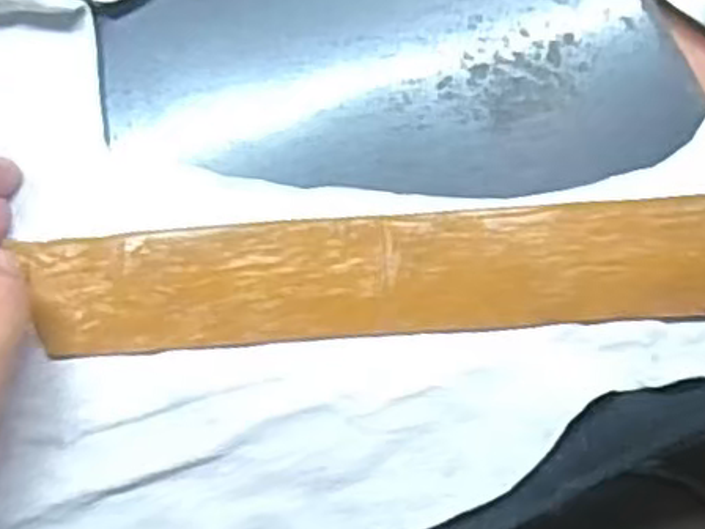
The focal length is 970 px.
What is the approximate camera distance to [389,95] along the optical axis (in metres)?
0.367

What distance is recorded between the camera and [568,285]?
34.6 cm

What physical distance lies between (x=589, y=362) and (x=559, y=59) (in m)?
0.116

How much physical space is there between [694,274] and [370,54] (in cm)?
14.7

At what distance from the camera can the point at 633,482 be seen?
0.456 meters

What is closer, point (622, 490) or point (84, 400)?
point (84, 400)

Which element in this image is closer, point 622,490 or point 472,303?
point 472,303

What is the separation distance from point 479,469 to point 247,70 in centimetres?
17.4

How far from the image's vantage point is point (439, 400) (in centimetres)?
34.6

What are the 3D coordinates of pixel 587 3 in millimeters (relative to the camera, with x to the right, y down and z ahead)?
(91, -100, 368)

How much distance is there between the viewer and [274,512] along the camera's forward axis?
0.343 metres

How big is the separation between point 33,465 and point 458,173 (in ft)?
0.608

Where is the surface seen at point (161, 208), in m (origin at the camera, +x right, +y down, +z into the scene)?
(-0.071, -0.021, 0.366)

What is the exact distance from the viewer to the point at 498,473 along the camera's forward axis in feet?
1.118

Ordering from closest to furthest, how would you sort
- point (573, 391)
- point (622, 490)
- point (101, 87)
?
1. point (573, 391)
2. point (101, 87)
3. point (622, 490)

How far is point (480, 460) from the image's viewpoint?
1.124 feet

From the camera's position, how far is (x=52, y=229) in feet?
1.202

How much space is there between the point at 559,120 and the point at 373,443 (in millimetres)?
139

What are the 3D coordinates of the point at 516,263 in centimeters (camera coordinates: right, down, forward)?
(6.0, 0.0, 35.0)

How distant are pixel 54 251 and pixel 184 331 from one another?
0.057m

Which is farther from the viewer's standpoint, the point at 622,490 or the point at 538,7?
the point at 622,490

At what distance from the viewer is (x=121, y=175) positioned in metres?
0.371

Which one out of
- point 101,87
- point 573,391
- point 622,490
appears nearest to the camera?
point 573,391
